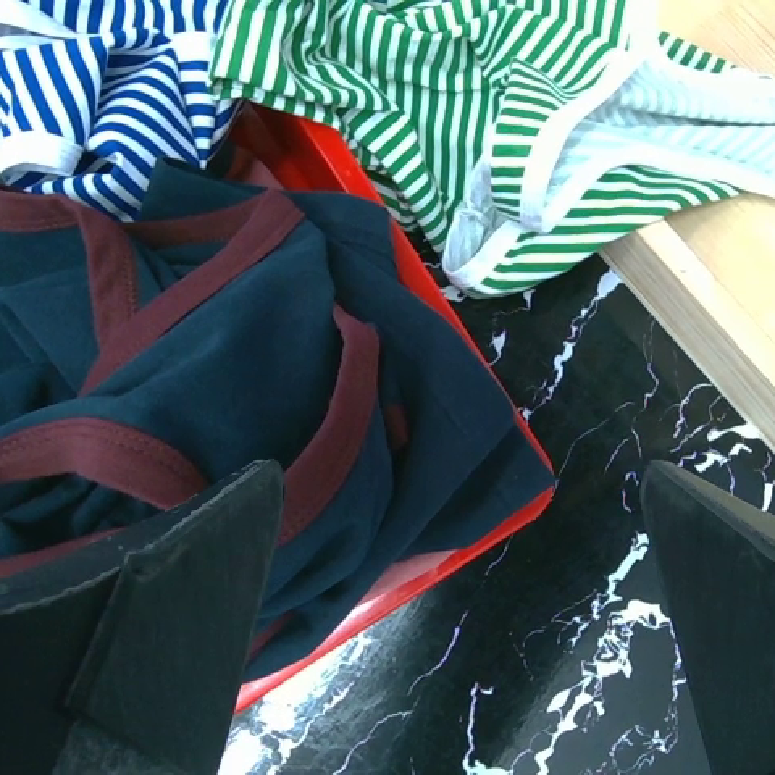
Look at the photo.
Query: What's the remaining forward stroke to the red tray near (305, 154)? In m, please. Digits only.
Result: 0.214
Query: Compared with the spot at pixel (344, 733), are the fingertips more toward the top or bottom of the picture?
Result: top
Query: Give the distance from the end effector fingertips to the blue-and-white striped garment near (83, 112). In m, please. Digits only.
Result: 0.231
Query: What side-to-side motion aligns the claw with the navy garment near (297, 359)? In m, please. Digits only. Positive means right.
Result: -0.056
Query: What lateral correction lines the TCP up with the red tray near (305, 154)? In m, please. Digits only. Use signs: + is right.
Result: -0.079
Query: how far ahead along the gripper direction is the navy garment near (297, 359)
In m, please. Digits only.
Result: 0.066
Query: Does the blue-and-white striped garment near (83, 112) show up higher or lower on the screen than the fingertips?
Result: higher
